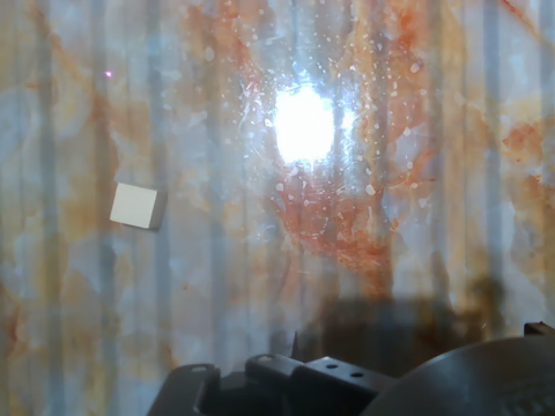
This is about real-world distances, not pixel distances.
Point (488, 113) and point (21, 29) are 39 centimetres apart.
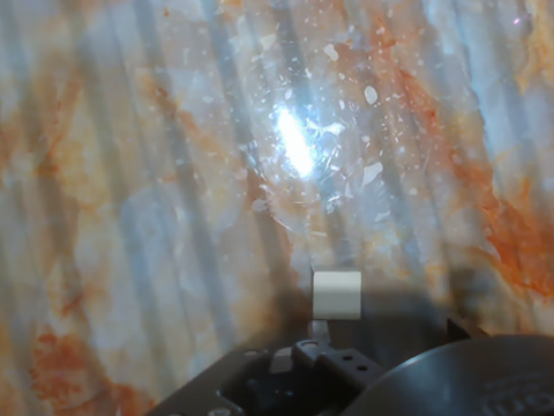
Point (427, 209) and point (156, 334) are 20 centimetres apart.
